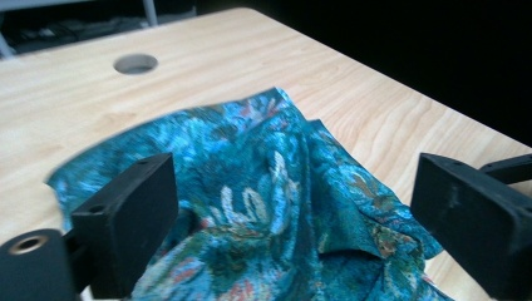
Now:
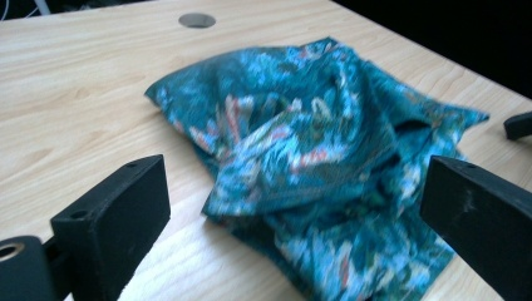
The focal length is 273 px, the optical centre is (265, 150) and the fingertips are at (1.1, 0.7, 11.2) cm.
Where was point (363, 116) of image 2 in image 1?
[298, 230]
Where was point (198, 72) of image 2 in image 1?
[101, 160]
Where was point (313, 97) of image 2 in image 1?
[245, 186]
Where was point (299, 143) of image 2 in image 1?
[213, 281]
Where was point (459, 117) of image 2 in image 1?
[417, 246]
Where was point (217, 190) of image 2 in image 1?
out of view
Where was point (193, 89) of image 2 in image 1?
[95, 184]
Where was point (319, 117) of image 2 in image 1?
[238, 240]
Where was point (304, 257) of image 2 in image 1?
out of view
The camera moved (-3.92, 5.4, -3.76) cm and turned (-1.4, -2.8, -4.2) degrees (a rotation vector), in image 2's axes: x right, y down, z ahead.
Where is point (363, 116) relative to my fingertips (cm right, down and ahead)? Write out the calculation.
Match in image 1: (298, 230)
Lens distortion: small
Corrected for the turn = (298, 230) rotated by (1.4, 2.8, 4.2) degrees = (306, 226)
Parallax in y = 226 - 116 = 110 px
Pixels from centre = 226 - 150 = 76 px
Depth = (focal length * move down - pixels from centre * move ahead) / parallax = (273 * 5.4 - 76 * (-3.76)) / 110 = (1474.2 - (-285.76)) / 110 = 1759.96 / 110 = 16.0 cm
Right of the camera = (x - centre x) * depth / focal length = (363 - 265) * 16.0 / 273 = 5.7 cm
Down from the camera = (y - centre y) * depth / focal length = (116 - 150) * 16.0 / 273 = -2.0 cm
From the fingertips = (right, down, depth) - fingertips = (5.7, -2.0, 16.0) - (1.1, 0.7, 11.2) = (4.6, -2.7, 4.8) cm
Would closing now pinch that exact spot? no
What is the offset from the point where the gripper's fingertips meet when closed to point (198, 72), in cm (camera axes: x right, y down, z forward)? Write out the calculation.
Match in image 1: (101, 160)
Lens distortion: small
Corrected for the turn = (101, 160) rotated by (1.4, 2.8, 4.2) degrees = (119, 142)
Parallax in x = 119 - 198 = -79 px
Pixels from centre = 119 - 265 = -146 px
Depth = (focal length * move right - pixels from centre * move ahead) / parallax = (273 * (-3.92) - (-146) * (-3.76)) / (-79) = (-1070.16 - 548.96) / (-79) = -1619.12 / (-79) = 20.5 cm
Right of the camera = (x - centre x) * depth / focal length = (198 - 265) * 20.5 / 273 = -5.0 cm
Down from the camera = (y - centre y) * depth / focal length = (72 - 150) * 20.5 / 273 = -5.9 cm
From the fingertips = (right, down, depth) - fingertips = (-5.0, -5.9, 20.5) - (1.1, 0.7, 11.2) = (-6.1, -6.6, 9.3) cm
Would closing now pinch that exact spot? no
